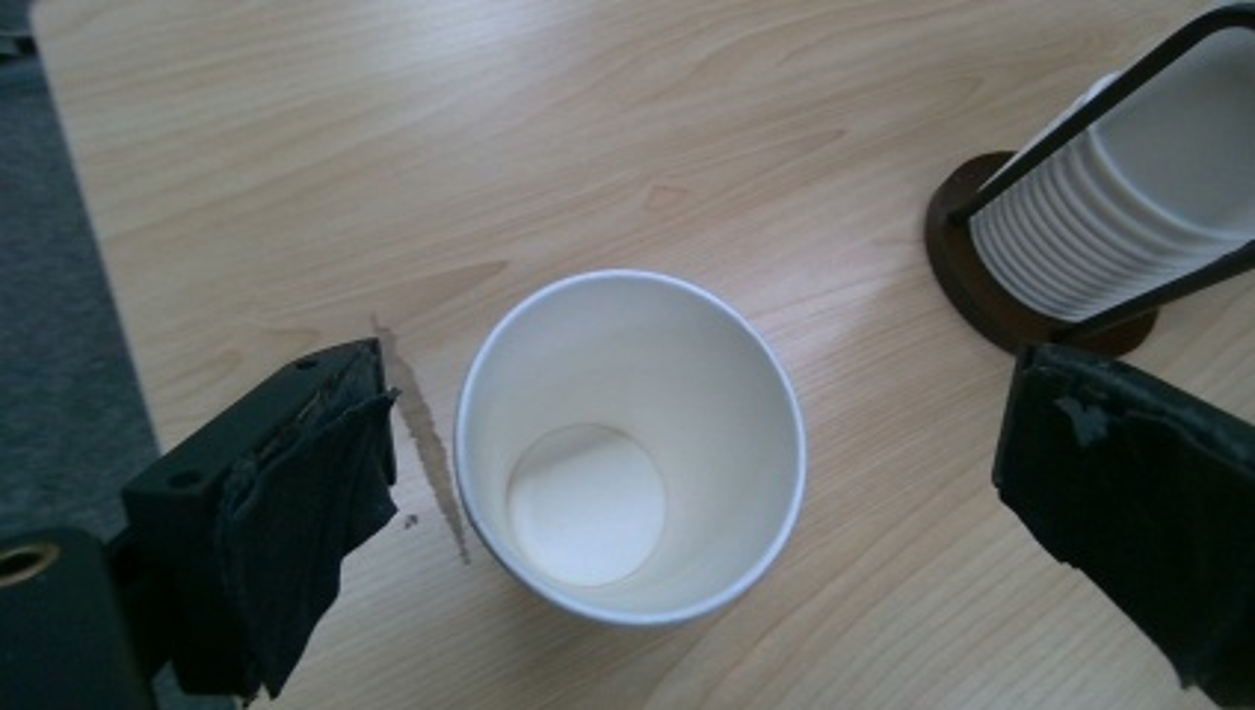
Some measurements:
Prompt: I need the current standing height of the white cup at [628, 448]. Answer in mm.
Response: 89 mm

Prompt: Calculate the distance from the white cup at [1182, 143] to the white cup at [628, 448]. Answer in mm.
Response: 199 mm

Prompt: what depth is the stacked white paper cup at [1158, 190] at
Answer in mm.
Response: 208 mm

